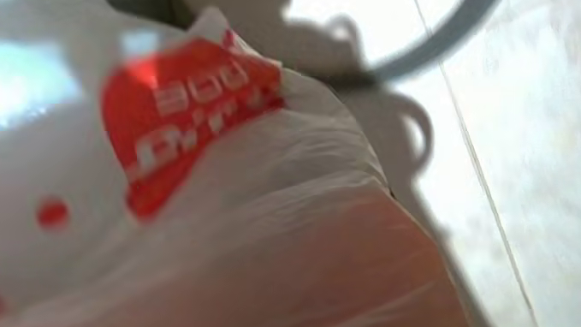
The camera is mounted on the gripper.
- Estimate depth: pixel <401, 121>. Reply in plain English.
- That's 15.7 inches.
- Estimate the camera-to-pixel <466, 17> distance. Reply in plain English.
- About 14.9 inches.
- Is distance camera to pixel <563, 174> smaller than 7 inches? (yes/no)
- no
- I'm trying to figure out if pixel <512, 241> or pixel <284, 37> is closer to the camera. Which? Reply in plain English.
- Pixel <284, 37> is closer to the camera.
